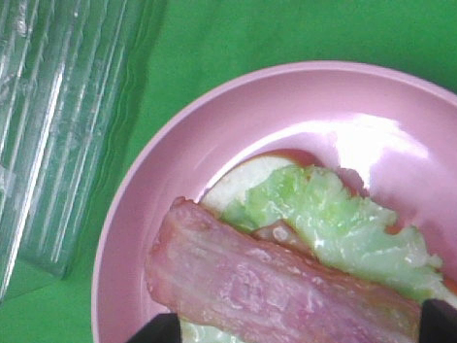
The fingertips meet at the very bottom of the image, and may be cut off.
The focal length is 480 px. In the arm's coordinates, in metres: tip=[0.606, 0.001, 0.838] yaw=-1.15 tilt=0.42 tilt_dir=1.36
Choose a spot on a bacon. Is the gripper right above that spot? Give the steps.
Bacon: pixel (340, 329)
Where the gripper would land: (351, 276)
Gap right in the picture ≈ -0.003 m
Gap up in the picture ≈ -0.021 m
Picture right, in the arm's axes = (cos(yaw), sin(yaw)) = (cos(-1.15), sin(-1.15)) = (0.408, -0.913)
Picture up, in the arm's axes = (-sin(yaw), cos(yaw)) = (0.913, 0.408)
Move = gap right × picture right + gap up × picture up = -0.003 × (0.408, -0.913) + (-0.021) × (0.913, 0.408) = (-0.020, -0.006) m
New position = tip + move = (0.606, 0.001) + (-0.020, -0.006) = (0.586, -0.005) m
Distance to move = √((-0.020)² + (-0.006)²) = 0.021 m
Lined up (within 0.02 m)? 0.021 ≥ 0.02, so no
